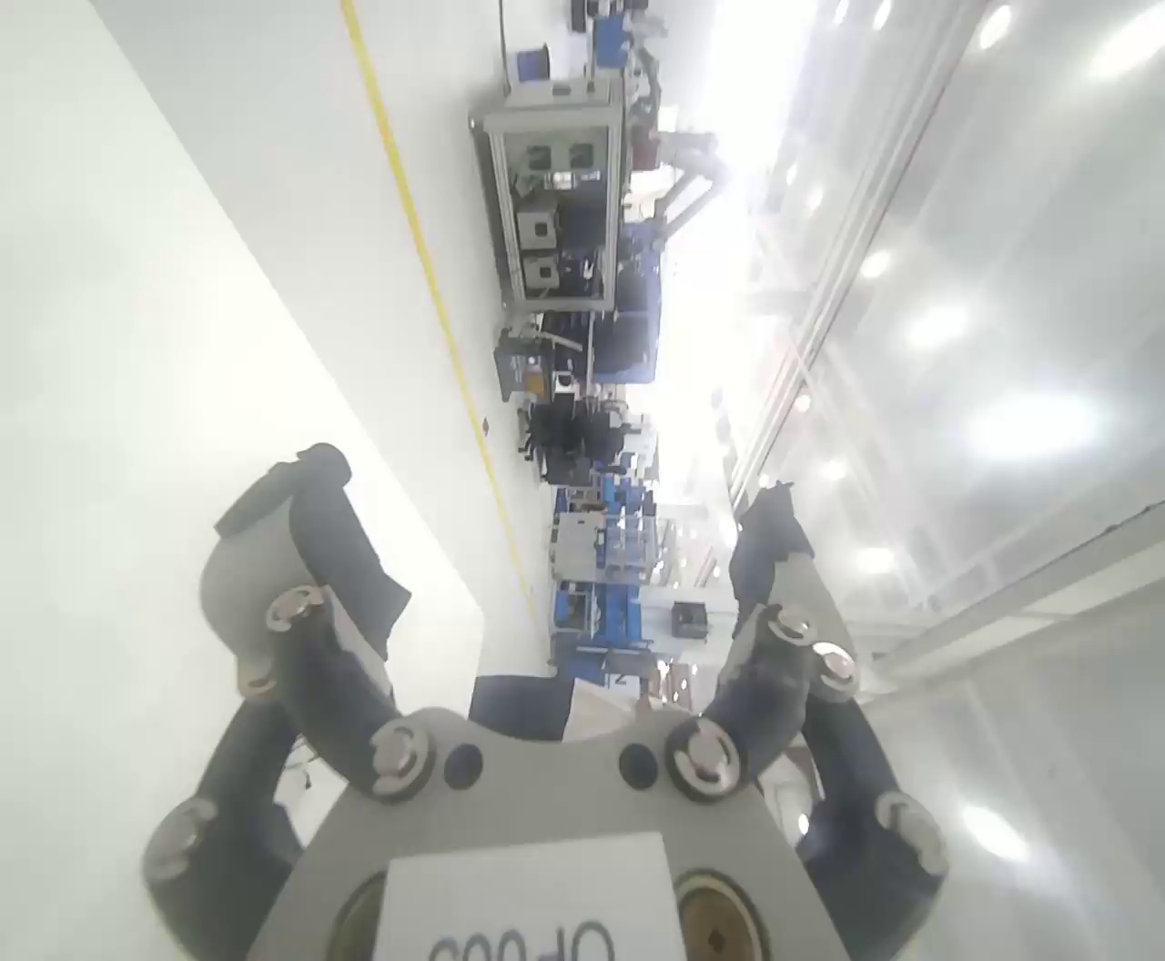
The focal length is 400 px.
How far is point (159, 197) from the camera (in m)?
0.250
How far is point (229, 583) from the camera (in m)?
0.082
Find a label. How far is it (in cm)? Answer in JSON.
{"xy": [537, 902], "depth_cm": 4.6}
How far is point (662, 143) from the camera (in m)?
2.834
